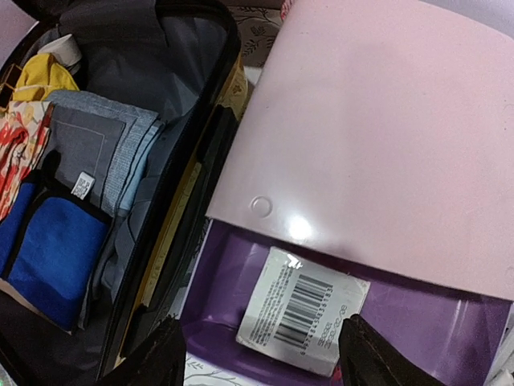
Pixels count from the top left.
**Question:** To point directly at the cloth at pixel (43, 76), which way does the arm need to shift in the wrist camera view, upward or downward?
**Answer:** up

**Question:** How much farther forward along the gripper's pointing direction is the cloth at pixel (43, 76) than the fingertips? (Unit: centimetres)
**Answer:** 27.6

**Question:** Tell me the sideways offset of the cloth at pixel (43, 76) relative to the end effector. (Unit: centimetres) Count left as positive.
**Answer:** +31.7

